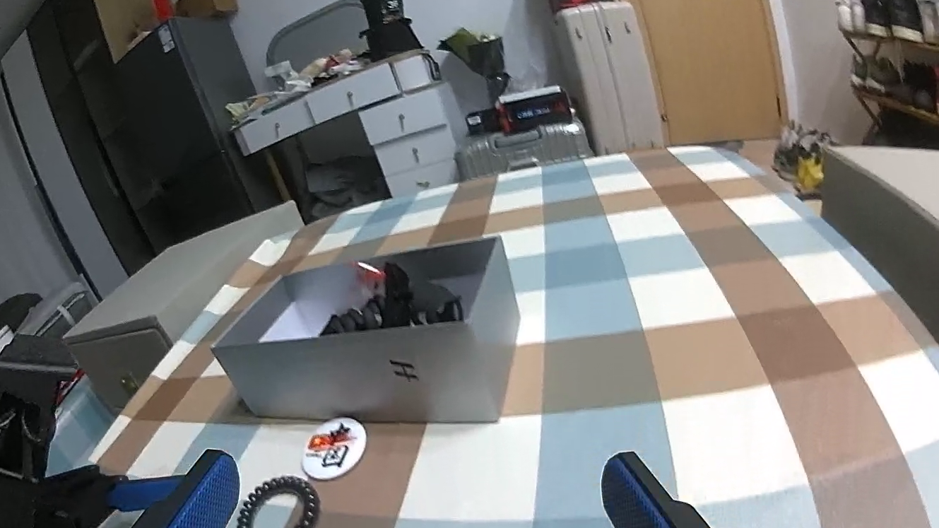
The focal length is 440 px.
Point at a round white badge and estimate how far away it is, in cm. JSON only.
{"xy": [333, 449], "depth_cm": 23.7}
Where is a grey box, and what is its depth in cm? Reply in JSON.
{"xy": [439, 372], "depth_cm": 21.4}
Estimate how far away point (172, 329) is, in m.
0.482
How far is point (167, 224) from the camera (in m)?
2.152
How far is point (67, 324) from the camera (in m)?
1.305
